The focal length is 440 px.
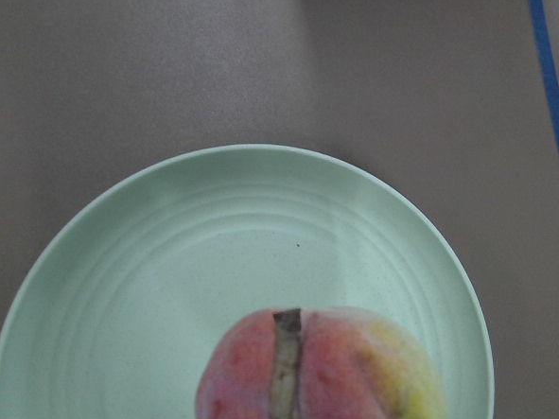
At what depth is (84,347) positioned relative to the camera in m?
0.210

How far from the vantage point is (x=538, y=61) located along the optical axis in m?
0.264

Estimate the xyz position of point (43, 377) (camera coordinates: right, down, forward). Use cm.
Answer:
(-10.8, 7.7, 20.1)

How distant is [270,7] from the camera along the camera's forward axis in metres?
0.249

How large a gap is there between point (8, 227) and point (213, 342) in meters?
0.118

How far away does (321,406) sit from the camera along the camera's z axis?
0.402 feet

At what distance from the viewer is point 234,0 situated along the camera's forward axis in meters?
0.247

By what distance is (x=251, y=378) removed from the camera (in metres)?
0.130

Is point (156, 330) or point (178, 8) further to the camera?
point (178, 8)

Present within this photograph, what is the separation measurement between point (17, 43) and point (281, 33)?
0.141m

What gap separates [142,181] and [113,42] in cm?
8.7

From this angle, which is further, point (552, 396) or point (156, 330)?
point (552, 396)

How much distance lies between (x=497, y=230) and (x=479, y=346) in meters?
0.071

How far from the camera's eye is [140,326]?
0.714 feet

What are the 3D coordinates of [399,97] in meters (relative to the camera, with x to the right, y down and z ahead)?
(0.070, -0.065, 0.251)

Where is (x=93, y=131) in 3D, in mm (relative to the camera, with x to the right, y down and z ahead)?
(-98, -41, 230)

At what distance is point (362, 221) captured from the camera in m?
0.229

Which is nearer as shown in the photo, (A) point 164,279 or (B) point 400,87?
(A) point 164,279

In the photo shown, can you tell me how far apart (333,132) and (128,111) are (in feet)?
0.367

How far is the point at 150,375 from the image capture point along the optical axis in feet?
0.708
